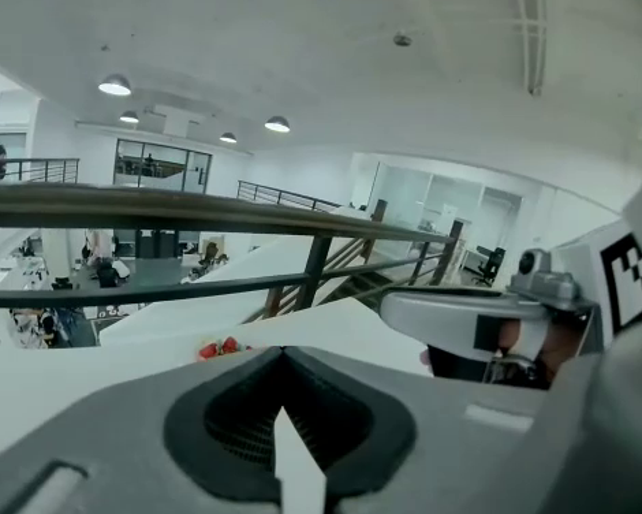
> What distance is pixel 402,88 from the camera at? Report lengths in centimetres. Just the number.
314.6
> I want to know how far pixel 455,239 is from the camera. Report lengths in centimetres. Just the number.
297.3
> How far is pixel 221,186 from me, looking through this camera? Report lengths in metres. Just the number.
6.956
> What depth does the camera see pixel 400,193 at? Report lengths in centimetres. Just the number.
541.9
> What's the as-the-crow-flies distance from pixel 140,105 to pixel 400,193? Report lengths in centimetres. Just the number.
765.1
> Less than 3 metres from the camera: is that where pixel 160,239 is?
Nope
